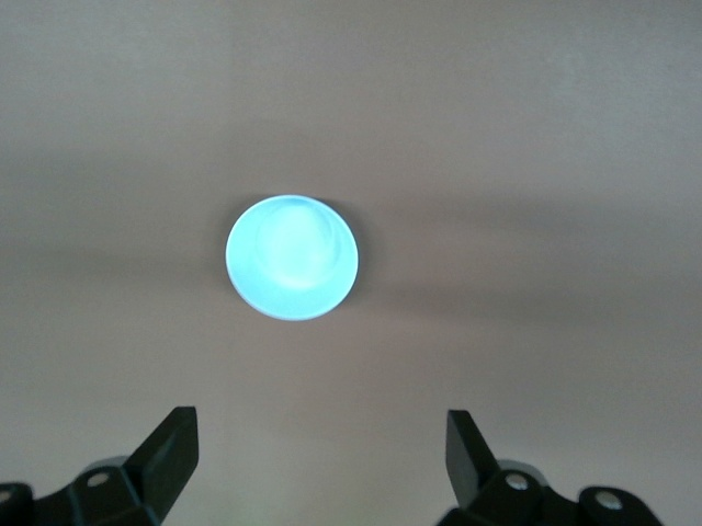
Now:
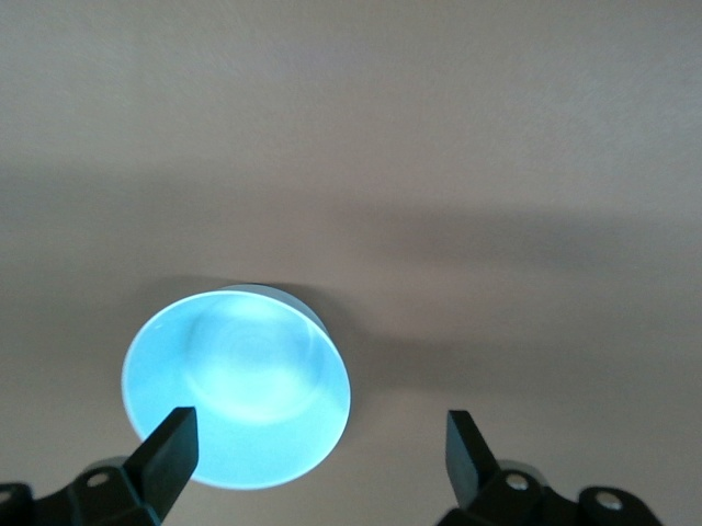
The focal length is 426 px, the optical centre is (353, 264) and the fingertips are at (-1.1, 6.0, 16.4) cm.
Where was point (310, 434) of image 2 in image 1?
[332, 291]
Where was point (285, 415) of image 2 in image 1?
[316, 283]
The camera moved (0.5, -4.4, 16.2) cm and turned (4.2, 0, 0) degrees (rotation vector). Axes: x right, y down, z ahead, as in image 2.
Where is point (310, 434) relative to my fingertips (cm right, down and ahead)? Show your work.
In image 1: (332, 291)
Lens distortion: small
With the camera's turn undone = (332, 291) rotated by (-4.2, 0, 0) degrees = (332, 323)
Parallax in y = 323 − 434 = -111 px
Pixels from centre = 323 − 264 = 59 px
Depth = (focal length × move down − pixels from centre × move ahead) ÷ parallax = (426 × (-4.4) − 59 × 16.2) ÷ (-111) = (-1874.4 − 955.8) ÷ (-111) = -2830.2 ÷ (-111) = 25.5 cm
Right of the camera = (x − centre x) × depth ÷ focal length = (310 − 353) × 25.5 ÷ 426 = -2.6 cm
Down from the camera = (y − centre y) × depth ÷ focal length = (434 − 264) × 25.5 ÷ 426 = 10.2 cm
Offset = (right, down, depth) − fingertips = (-2.6, 10.2, 25.5) − (-1.1, 6.0, 16.4) = (-1.5, 4.2, 9.1) cm
Would the fingertips close on that exact spot? no
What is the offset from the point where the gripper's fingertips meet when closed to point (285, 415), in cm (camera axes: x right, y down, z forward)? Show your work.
In image 1: (316, 283)
Lens distortion: small
With the camera's turn undone = (316, 283) rotated by (-4.2, 0, 0) degrees = (316, 314)
Parallax in y = 314 − 415 = -101 px
Pixels from centre = 314 − 264 = 50 px
Depth = (focal length × move down − pixels from centre × move ahead) ÷ parallax = (426 × (-4.4) − 50 × 16.2) ÷ (-101) = (-1874.4 − 810) ÷ (-101) = -2684.4 ÷ (-101) = 26.6 cm
Right of the camera = (x − centre x) × depth ÷ focal length = (285 − 353) × 26.6 ÷ 426 = -4.2 cm
Down from the camera = (y − centre y) × depth ÷ focal length = (415 − 264) × 26.6 ÷ 426 = 9.4 cm
Offset = (right, down, depth) − fingertips = (-4.2, 9.4, 26.6) − (-1.1, 6.0, 16.4) = (-3.1, 3.4, 10.2) cm
Would the fingertips close on that exact spot? no
